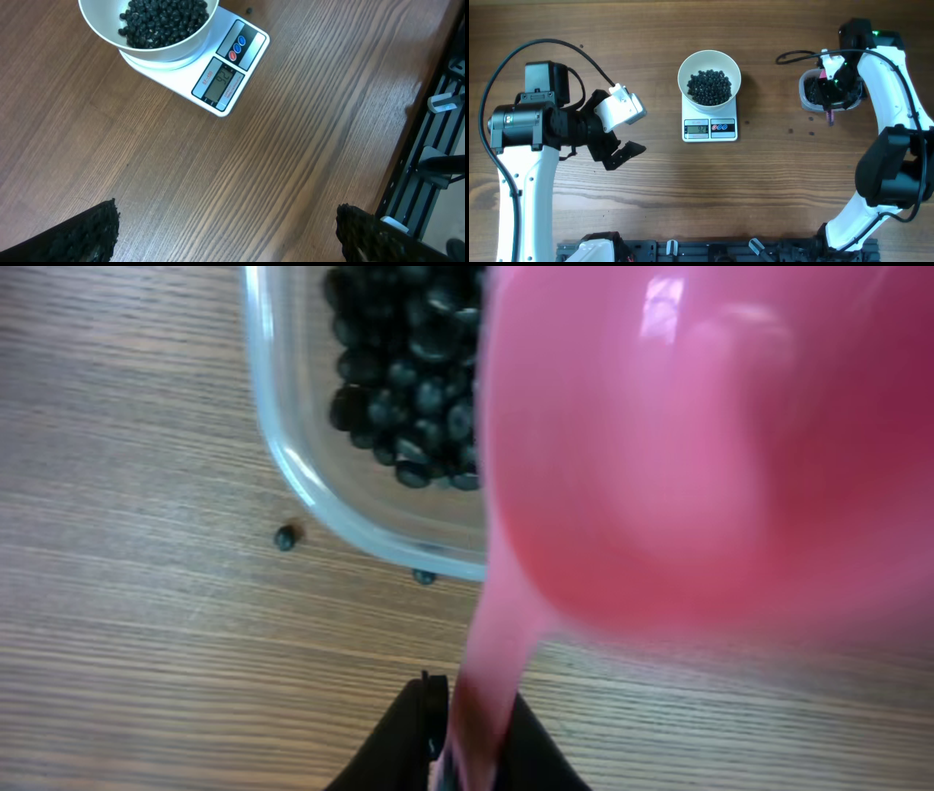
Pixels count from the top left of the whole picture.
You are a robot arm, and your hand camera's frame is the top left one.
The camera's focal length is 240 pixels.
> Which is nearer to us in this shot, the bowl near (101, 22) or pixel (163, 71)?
bowl near (101, 22)
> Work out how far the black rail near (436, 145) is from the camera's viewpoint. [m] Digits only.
0.344
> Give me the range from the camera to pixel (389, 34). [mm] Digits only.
392
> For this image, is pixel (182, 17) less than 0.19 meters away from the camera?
no
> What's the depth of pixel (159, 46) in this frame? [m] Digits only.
0.326
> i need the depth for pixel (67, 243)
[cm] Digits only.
6.8
